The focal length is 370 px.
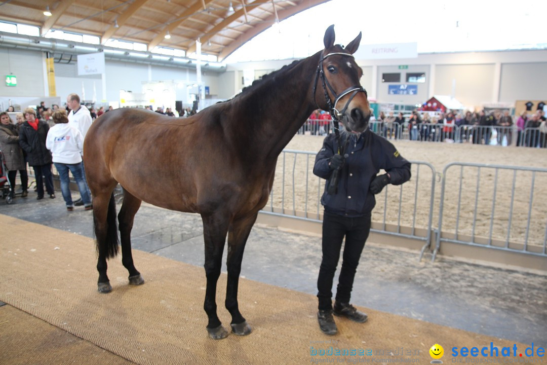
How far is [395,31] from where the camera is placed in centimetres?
2294

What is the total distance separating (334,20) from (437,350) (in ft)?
75.4

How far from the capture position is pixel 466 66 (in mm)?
26906

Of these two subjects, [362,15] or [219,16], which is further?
[219,16]

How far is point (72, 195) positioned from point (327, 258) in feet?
22.6

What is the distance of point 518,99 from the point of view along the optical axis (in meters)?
25.7

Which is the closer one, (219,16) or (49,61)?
(49,61)

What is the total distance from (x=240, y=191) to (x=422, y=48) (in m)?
29.3

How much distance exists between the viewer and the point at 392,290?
3693 mm

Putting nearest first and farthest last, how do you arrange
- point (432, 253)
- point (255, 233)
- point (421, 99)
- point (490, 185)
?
point (432, 253), point (255, 233), point (490, 185), point (421, 99)

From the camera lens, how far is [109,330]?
9.11 ft

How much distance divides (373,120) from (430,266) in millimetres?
15343

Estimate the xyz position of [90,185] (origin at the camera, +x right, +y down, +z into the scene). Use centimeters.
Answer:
(-177, 3, 357)

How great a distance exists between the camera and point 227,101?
2.75 m

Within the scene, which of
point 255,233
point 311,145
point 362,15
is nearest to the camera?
point 255,233

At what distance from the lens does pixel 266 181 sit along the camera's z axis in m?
2.64

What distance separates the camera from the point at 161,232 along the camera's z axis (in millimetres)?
5480

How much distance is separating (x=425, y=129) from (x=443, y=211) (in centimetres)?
1221

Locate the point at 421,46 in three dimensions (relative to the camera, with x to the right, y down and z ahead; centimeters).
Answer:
(1100, -1010, 2733)

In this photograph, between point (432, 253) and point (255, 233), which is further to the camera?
point (255, 233)

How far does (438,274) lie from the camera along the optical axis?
4078 millimetres

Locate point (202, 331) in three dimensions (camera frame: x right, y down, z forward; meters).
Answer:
(-0.53, 1.13, 2.78)

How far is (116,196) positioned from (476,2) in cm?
2366
